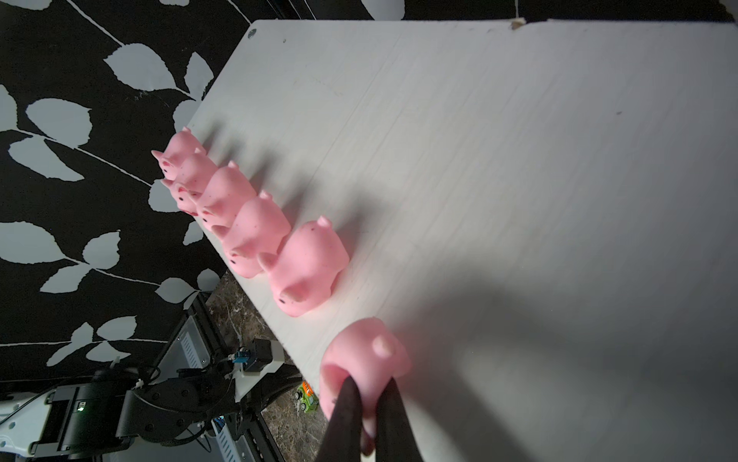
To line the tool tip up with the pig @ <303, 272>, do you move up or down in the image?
up
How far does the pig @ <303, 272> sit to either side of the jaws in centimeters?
2.9 to the left
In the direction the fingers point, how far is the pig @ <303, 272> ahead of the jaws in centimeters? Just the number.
3.7
